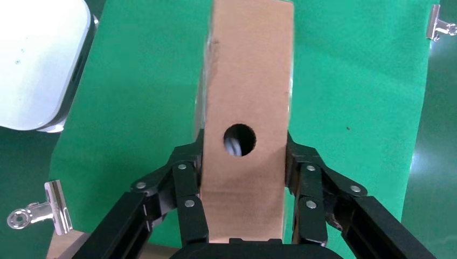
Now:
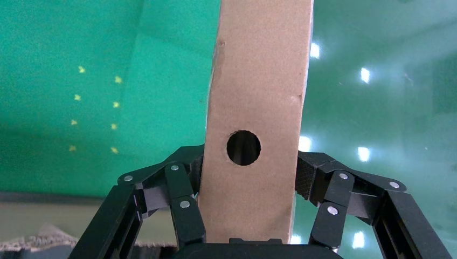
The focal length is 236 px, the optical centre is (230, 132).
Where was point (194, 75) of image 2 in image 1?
[334, 92]
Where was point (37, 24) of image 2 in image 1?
[151, 34]
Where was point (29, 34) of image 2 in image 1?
[142, 47]
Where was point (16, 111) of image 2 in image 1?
[125, 139]
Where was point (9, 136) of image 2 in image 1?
[116, 169]
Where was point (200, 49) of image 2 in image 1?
[342, 55]
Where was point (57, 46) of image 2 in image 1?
[170, 59]
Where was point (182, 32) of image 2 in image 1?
[319, 33]
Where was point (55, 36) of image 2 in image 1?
[169, 47]
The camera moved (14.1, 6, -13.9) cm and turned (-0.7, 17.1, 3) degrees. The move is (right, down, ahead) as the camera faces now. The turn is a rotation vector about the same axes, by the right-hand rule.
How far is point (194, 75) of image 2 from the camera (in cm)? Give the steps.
In image 1: (334, 92)
Lens distortion: small
Corrected for the turn = (334, 92) rotated by (0.7, -17.1, -3) degrees = (256, 89)
Disparity in x = 256 − 194 = 62 px
Pixels from centre = 256 − 230 = 26 px
Depth = (focal length × move right − pixels from centre × move ahead) ÷ disparity = (236 × 14.1 − 26 × (-13.9)) ÷ 62 = (3327.6 − (-361.4)) ÷ 62 = 3689 ÷ 62 = 59.5 cm
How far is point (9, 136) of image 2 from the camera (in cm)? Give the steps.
In image 1: (116, 169)
Lens distortion: small
Corrected for the turn = (116, 169) rotated by (0.7, -17.1, -3) degrees = (14, 183)
Disparity in y = 183 − 136 = 47 px
Pixels from centre = 183 − 132 = 51 px
Depth = (focal length × move down − pixels from centre × move ahead) ÷ disparity = (236 × 6 − 51 × (-13.9)) ÷ 47 = (1416 − (-708.9)) ÷ 47 = 2124.9 ÷ 47 = 45.2 cm
